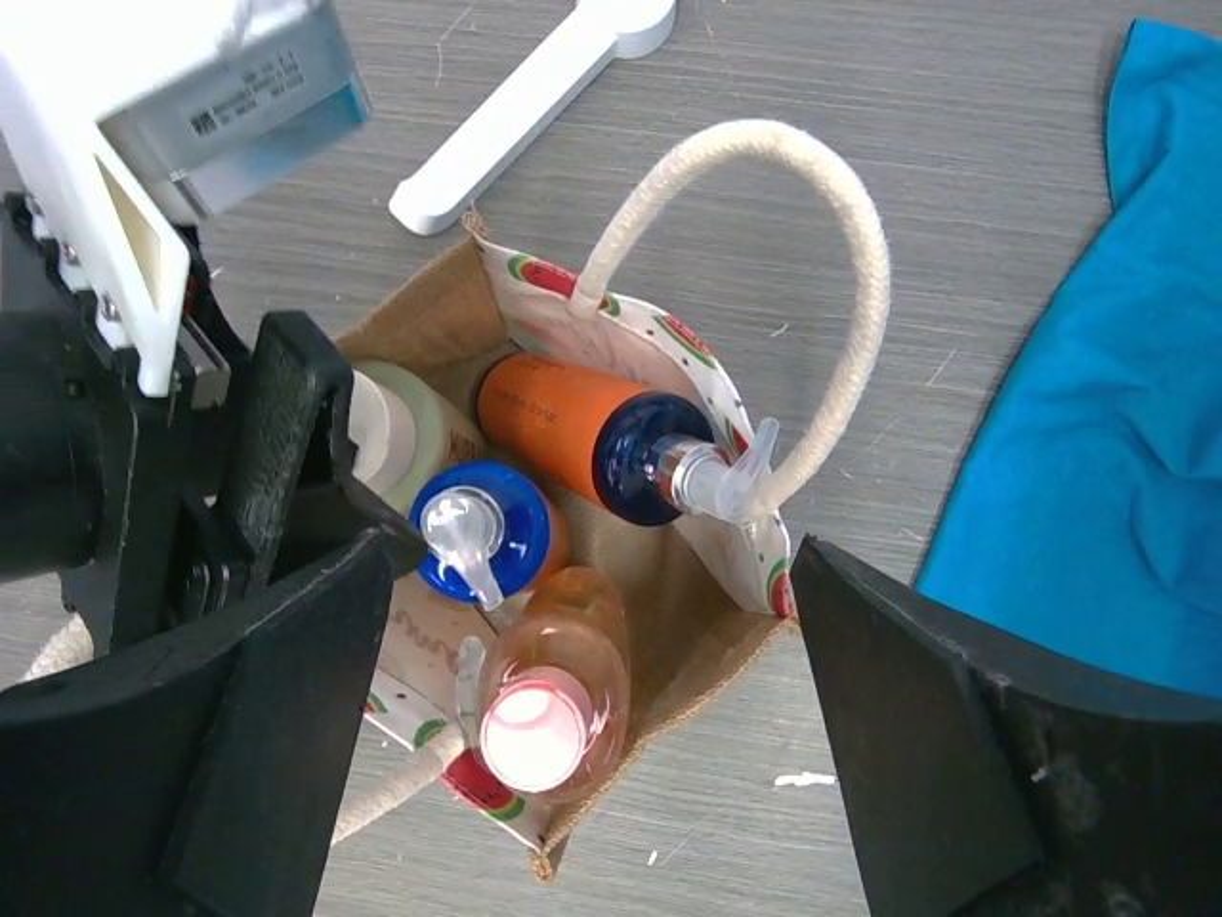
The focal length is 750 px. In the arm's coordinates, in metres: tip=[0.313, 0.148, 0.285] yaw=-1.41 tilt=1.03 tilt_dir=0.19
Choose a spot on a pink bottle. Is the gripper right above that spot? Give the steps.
Pink bottle: at (554, 679)
Going straight down, the gripper lands at: (623, 576)
Error right in the image ≈ -0.017 m
Error up in the image ≈ -0.034 m
Image right, in the arm's axes = (cos(yaw), sin(yaw)) = (cos(-1.41), sin(-1.41)) = (0.160, -0.987)
Image up, in the arm's axes = (-sin(yaw), cos(yaw)) = (0.987, 0.160)
Move = error right × image right + error up × image up = -0.017 × (0.160, -0.987) + (-0.034) × (0.987, 0.160) = (-0.036, 0.011) m
Goal = tip + move = (0.313, 0.148) + (-0.036, 0.011) = (0.277, 0.159) m
Length of the move = √((-0.036)² + 0.011²) = 0.038 m
Lined up (within 0.02 m)? 0.038 ≥ 0.02, so no
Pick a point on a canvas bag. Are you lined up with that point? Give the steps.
Canvas bag: at (701, 581)
Going straight down, the gripper lands at: (623, 576)
Error right in the image ≈ 0.043 m
Error up in the image ≈ -0.003 m
Image right, in the arm's axes = (cos(yaw), sin(yaw)) = (cos(-1.41), sin(-1.41)) = (0.160, -0.987)
Image up, in the arm's axes = (-sin(yaw), cos(yaw)) = (0.987, 0.160)
Move = error right × image right + error up × image up = 0.043 × (0.160, -0.987) + (-0.003) × (0.987, 0.160) = (0.004, -0.043) m
Goal = tip + move = (0.313, 0.148) + (0.004, -0.043) = (0.317, 0.105) m
Length of the move = √(0.004² + (-0.043)²) = 0.043 m
Lined up (within 0.02 m)? 0.043 ≥ 0.02, so no
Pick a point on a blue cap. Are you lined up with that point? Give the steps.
Blue cap: at (503, 488)
Going straight down, the gripper lands at: (623, 576)
Error right in the image ≈ -0.043 m
Error up in the image ≈ 0.031 m
Image right, in the arm's axes = (cos(yaw), sin(yaw)) = (cos(-1.41), sin(-1.41)) = (0.160, -0.987)
Image up, in the arm's axes = (-sin(yaw), cos(yaw)) = (0.987, 0.160)
Move = error right × image right + error up × image up = -0.043 × (0.160, -0.987) + 0.031 × (0.987, 0.160) = (0.024, 0.047) m
Goal = tip + move = (0.313, 0.148) + (0.024, 0.047) = (0.337, 0.195) m
Length of the move = √(0.024² + 0.047²) = 0.053 m
Lined up (within 0.02 m)? 0.053 ≥ 0.02, so no
